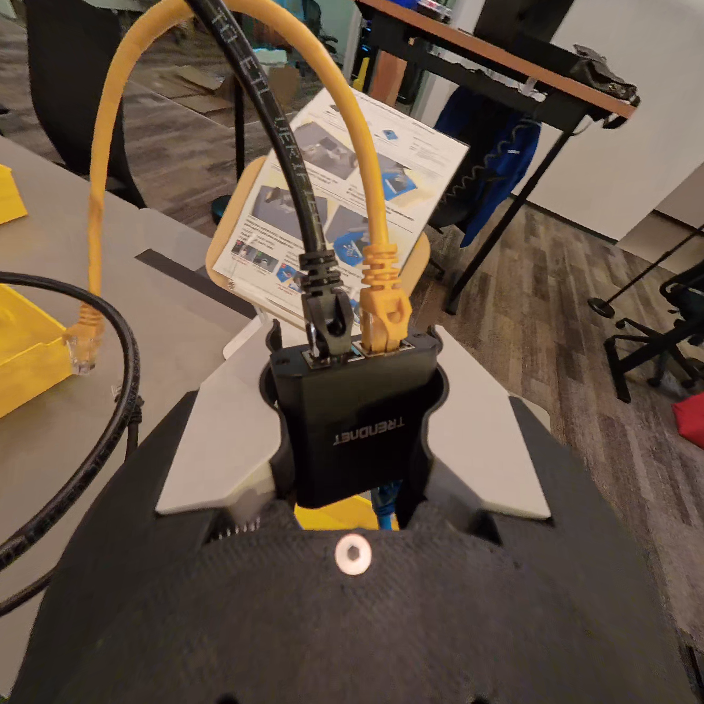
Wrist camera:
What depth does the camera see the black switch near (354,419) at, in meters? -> 0.090 m
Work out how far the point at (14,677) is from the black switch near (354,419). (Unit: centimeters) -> 52.6 cm
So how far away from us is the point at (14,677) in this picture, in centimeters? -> 31.0 cm
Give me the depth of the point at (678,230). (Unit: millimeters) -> 4092 mm
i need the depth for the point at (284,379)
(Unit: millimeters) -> 82 mm
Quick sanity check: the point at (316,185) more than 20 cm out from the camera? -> yep
